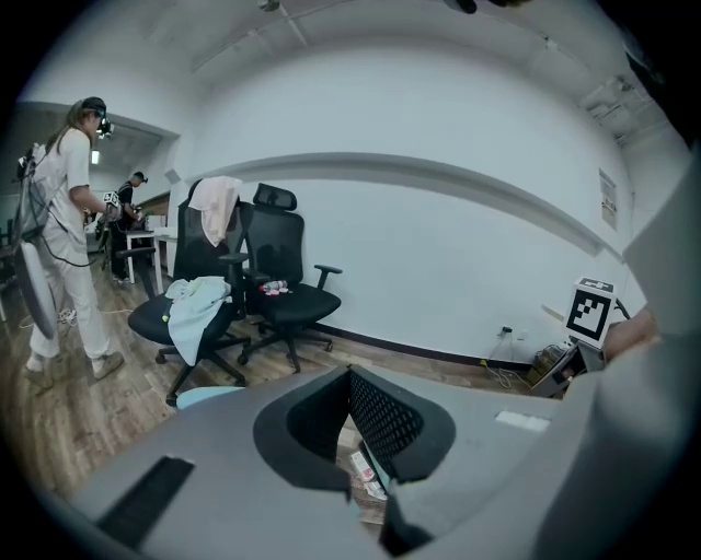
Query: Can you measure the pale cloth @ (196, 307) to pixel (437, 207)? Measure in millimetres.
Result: 1535mm
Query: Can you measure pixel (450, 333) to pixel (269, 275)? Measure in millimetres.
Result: 1481mm
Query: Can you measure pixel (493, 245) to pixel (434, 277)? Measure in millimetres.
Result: 532mm
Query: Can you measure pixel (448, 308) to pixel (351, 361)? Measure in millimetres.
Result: 858mm
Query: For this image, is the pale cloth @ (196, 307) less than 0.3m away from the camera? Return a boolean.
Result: false
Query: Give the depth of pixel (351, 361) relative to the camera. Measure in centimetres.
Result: 116.5cm
